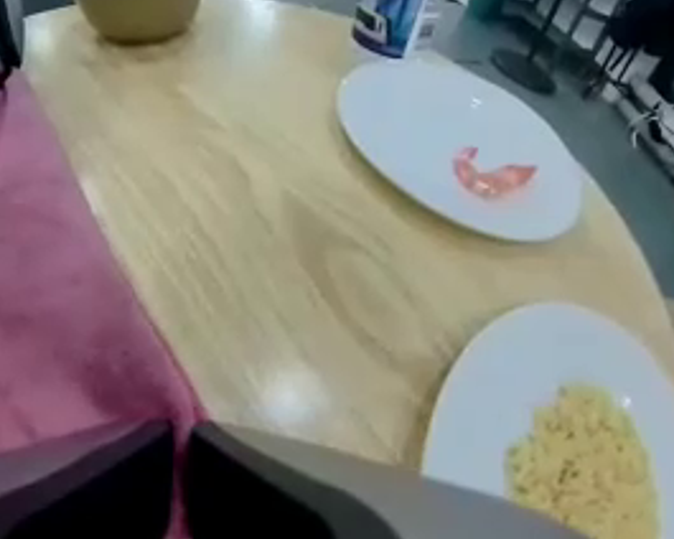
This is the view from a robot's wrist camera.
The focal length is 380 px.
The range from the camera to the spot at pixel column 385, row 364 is 14.7 cm.
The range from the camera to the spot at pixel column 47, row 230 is 12.4 cm.
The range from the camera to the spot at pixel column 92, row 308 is 11.9 cm.
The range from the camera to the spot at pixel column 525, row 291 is 18.5 cm.
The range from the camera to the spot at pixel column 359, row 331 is 15.1 cm.
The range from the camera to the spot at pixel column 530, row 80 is 207.3 cm.
